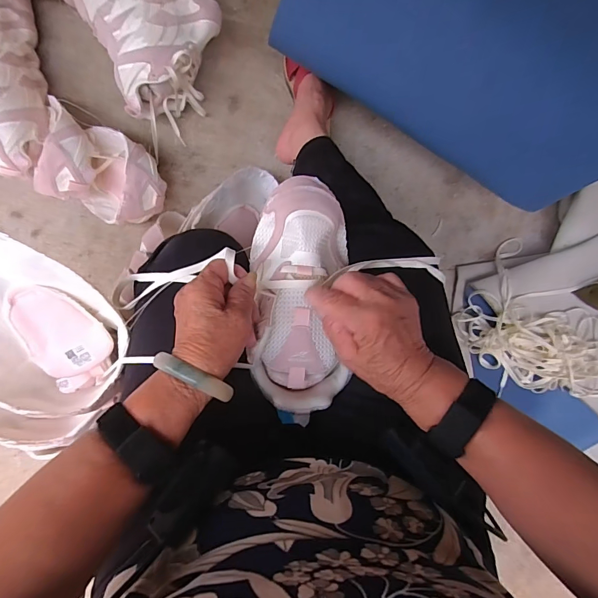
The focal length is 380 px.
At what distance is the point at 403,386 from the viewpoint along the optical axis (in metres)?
0.305

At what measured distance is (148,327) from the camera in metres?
0.386

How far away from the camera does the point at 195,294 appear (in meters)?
0.299

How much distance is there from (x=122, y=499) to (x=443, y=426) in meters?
0.228

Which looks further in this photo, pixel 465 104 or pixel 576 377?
pixel 576 377

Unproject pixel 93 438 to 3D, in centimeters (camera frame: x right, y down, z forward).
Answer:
(-13.6, 9.2, 25.2)

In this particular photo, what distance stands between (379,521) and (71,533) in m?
0.199

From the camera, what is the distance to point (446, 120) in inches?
26.99

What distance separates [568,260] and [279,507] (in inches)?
29.86

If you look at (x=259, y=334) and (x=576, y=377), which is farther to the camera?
(x=576, y=377)

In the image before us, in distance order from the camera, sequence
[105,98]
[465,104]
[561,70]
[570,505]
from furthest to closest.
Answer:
[105,98] → [465,104] → [561,70] → [570,505]

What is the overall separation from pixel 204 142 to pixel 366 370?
0.614 metres

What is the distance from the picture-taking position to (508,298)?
72.4 cm

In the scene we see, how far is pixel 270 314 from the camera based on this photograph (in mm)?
359

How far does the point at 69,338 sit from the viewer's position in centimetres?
42.9

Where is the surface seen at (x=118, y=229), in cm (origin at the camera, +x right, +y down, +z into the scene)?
(-34.0, -13.1, 71.8)

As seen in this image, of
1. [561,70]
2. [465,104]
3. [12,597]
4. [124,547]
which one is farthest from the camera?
[465,104]

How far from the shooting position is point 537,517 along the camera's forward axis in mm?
251

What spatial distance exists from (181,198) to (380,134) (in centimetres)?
41.9

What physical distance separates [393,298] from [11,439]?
0.453 metres

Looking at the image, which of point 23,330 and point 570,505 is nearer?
point 570,505

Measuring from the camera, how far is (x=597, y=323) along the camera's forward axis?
2.506ft

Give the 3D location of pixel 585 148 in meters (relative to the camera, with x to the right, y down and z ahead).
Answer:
(0.423, -0.222, 0.566)
